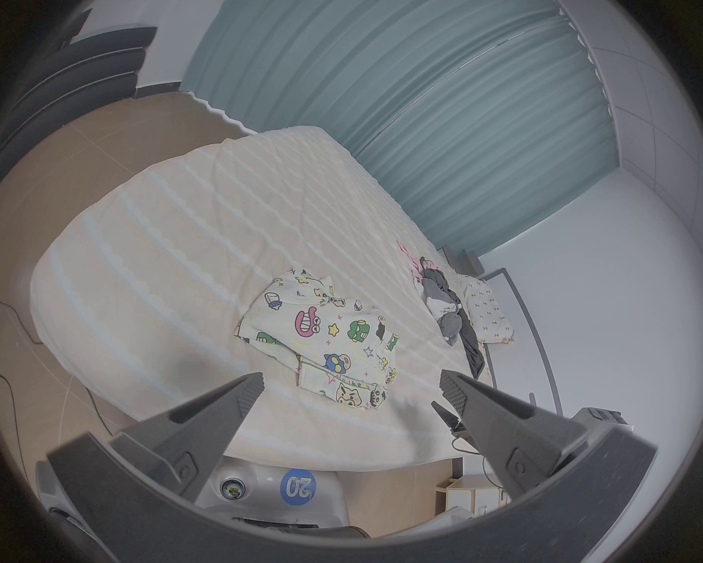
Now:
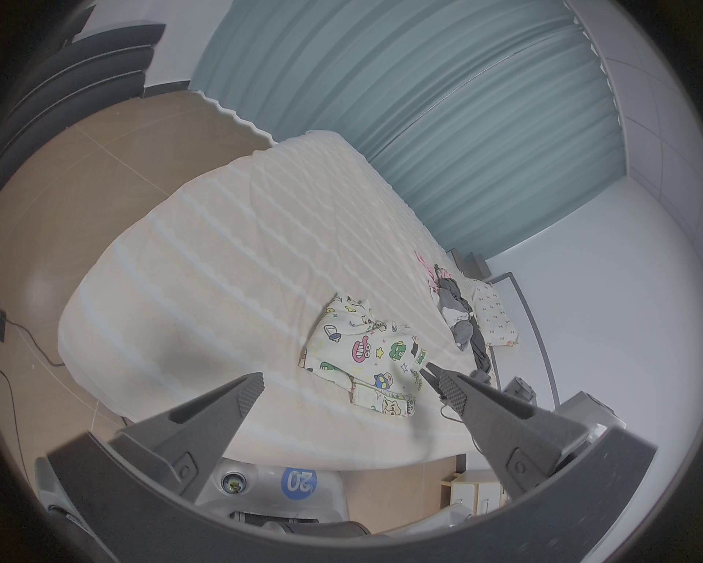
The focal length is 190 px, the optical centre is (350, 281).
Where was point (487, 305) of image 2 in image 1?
[480, 301]
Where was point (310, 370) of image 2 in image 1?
[246, 340]
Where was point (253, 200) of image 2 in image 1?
[214, 177]
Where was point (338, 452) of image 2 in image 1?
[277, 441]
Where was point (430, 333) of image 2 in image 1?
[411, 323]
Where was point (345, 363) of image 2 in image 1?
[286, 335]
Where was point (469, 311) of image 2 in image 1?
[457, 303]
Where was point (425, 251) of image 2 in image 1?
[410, 243]
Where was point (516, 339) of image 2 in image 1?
[511, 336]
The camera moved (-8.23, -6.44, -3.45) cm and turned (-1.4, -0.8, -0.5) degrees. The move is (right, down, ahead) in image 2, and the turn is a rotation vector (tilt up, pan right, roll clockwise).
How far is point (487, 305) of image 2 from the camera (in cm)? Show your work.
Match in image 1: (480, 301)
Lens distortion: too large to triangulate
Depth ~ 142.5 cm
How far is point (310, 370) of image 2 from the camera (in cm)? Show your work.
Match in image 1: (246, 340)
Lens distortion: too large to triangulate
Depth ~ 28.6 cm
